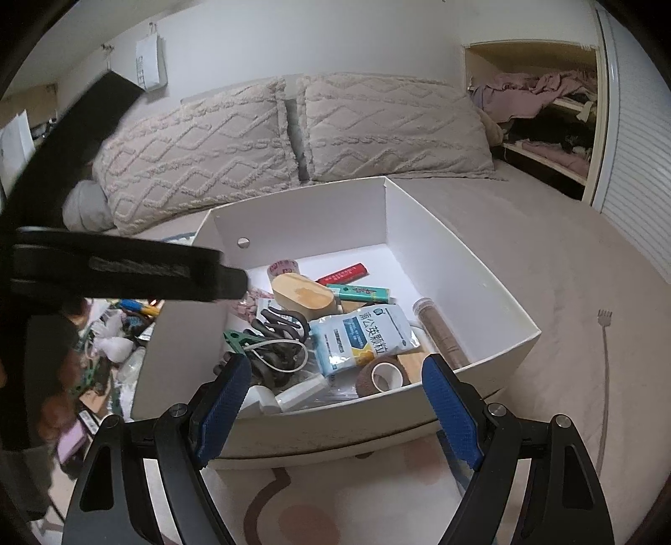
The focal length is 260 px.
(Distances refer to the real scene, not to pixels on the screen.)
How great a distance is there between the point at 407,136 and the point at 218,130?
0.566 meters

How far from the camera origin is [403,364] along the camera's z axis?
21.9 centimetres

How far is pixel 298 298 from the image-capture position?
0.933 ft

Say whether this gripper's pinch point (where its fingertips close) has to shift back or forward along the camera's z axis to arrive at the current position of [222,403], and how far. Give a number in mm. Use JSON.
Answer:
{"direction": "back", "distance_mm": 49}

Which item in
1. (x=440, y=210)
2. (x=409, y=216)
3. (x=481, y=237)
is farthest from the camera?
(x=440, y=210)

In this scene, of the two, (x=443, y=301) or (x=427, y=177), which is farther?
(x=427, y=177)

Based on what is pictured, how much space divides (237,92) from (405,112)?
52.3cm

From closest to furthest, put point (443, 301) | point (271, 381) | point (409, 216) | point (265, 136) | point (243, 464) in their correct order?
point (243, 464) → point (271, 381) → point (443, 301) → point (409, 216) → point (265, 136)

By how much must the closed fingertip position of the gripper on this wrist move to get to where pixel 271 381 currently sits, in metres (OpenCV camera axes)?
(-0.058, 0.042, 0.077)

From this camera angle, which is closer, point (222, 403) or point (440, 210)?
point (222, 403)

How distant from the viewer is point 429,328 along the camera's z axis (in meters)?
0.252

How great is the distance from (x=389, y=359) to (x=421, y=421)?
0.235 feet

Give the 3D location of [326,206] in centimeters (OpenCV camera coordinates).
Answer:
(-1.6, -11.9, 36.2)

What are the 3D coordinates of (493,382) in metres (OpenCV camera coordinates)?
(0.107, 0.064, 0.146)

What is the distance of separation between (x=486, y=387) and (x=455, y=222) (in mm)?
424

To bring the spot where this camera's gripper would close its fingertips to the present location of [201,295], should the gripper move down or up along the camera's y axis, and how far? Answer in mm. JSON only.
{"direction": "up", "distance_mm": 34}

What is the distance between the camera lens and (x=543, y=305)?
0.960ft

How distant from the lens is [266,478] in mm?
171

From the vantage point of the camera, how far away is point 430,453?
0.174m

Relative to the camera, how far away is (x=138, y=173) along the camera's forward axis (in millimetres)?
557

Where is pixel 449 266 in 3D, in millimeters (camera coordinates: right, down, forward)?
(107, -21, 232)

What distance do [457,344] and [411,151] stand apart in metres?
0.681

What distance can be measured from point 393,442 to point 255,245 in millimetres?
325

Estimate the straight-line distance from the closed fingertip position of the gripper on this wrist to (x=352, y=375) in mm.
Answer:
106

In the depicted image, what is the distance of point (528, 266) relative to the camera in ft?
1.186

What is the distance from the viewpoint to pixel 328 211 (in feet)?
1.206
